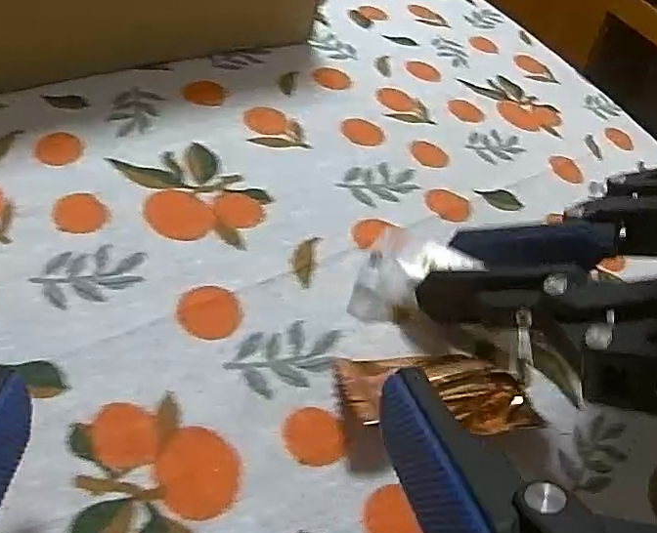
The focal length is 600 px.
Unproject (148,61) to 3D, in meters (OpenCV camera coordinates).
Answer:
(-0.084, -0.098, 0.267)

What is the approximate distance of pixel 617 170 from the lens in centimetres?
30.6

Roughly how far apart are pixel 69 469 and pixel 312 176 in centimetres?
14.8

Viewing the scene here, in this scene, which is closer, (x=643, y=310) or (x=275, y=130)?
(x=643, y=310)

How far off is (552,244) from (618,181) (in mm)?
42

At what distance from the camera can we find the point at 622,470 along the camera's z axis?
0.184 m

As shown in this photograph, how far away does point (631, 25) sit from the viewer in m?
1.132

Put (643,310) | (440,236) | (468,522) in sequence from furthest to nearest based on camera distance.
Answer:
(440,236), (643,310), (468,522)

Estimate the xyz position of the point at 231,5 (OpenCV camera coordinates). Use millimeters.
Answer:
(-43, -125, 266)

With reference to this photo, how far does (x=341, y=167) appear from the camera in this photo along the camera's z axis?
0.250m

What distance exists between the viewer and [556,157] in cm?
29.8

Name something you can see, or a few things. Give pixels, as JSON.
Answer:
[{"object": "copper wrapper", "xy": [447, 390]}]

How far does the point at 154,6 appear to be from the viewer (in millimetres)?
244

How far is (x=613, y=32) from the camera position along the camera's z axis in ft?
4.029

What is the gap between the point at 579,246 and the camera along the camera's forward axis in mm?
182

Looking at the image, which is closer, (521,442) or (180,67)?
(521,442)

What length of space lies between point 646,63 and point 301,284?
1.590 metres

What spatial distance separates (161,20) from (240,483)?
0.671 ft
